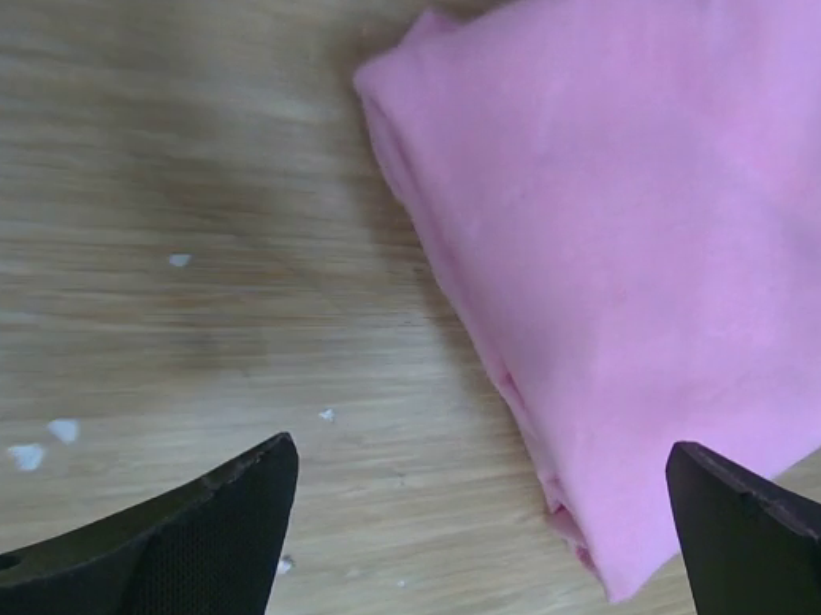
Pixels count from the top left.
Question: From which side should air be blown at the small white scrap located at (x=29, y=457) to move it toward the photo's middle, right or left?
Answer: left

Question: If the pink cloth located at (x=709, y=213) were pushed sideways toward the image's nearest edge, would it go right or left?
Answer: right

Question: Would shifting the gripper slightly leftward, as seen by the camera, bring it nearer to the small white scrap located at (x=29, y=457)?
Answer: yes

